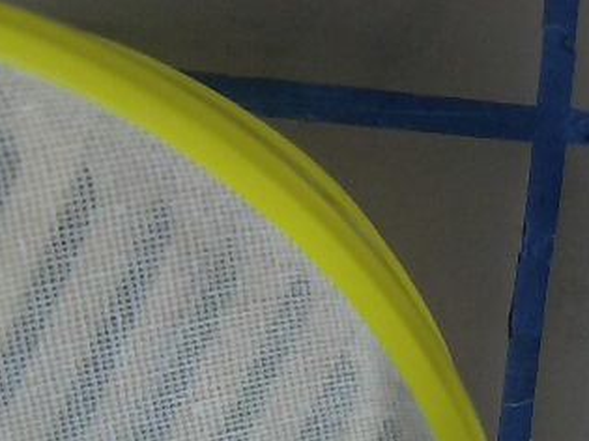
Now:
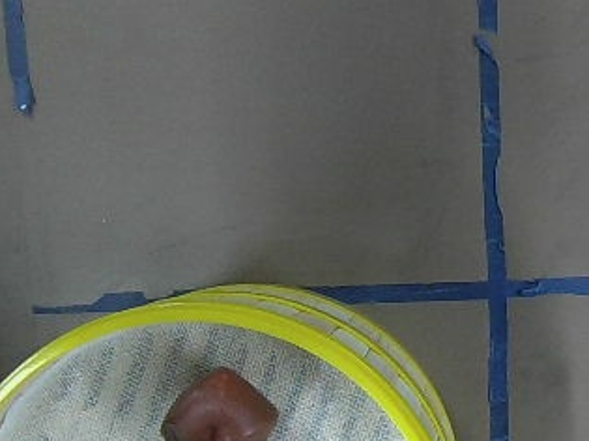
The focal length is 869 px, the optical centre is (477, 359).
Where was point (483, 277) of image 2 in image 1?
[529, 98]
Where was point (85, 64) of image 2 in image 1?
out of view
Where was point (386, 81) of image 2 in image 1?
out of view
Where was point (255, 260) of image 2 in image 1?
out of view
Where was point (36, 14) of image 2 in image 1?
out of view
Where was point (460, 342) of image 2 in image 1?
[472, 219]
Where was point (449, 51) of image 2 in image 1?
out of view
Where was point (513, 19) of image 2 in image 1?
out of view
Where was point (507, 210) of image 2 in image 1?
out of view
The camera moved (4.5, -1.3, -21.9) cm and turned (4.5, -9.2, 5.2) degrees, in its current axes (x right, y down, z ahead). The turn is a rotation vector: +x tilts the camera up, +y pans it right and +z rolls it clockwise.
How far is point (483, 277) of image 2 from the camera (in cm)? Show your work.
Match in image 1: (529, 98)
Lens distortion: small
Without the rotation = (529, 98) rotated by (-4.5, 9.2, -5.2) degrees = (648, 156)
Parallax in x = 648 - 483 = 165 px
Pixels from centre = 648 - 477 = 171 px
Depth = (focal length · move right - pixels from centre · move ahead) / parallax = (869 · 4.5 - 171 · (-21.9)) / 165 = (3910.5 - (-3744.9)) / 165 = 7655.4 / 165 = 46.4 cm
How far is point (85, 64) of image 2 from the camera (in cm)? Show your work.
Match in image 1: out of view, so can't triangulate
Estimated depth ≈ 44.0 cm
